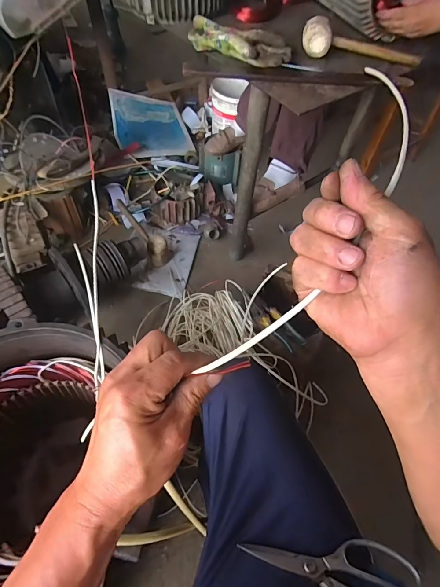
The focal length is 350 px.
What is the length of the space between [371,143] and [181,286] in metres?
0.960

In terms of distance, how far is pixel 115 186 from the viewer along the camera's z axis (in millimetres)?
1369

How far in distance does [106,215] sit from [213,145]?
0.488 metres

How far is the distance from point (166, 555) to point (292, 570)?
0.470 m

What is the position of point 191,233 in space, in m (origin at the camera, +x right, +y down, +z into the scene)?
(-0.106, -0.225, 1.313)

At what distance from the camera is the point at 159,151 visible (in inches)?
60.61

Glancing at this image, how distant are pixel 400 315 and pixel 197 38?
77.7 cm

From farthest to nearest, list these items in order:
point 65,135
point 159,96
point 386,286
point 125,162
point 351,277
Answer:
1. point 159,96
2. point 125,162
3. point 65,135
4. point 351,277
5. point 386,286

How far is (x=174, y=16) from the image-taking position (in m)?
0.821

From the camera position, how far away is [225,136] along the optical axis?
52.96 inches

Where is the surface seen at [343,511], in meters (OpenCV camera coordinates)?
(0.162, 0.285, 0.457)

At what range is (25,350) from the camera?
1.971ft

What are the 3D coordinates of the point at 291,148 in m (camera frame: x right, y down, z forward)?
(0.220, -0.445, 1.071)

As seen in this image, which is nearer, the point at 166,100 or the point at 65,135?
the point at 65,135

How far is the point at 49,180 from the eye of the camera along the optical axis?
1.025 metres

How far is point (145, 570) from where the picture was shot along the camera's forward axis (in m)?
0.733

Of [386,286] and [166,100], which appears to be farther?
[166,100]

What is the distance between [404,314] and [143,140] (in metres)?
1.537

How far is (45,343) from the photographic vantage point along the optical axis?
0.615 metres

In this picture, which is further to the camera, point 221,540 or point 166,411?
point 221,540

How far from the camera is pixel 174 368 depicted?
24.7 centimetres

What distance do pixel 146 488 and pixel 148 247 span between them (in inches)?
38.76

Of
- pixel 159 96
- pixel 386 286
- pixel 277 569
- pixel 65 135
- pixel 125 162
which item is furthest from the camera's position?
pixel 159 96
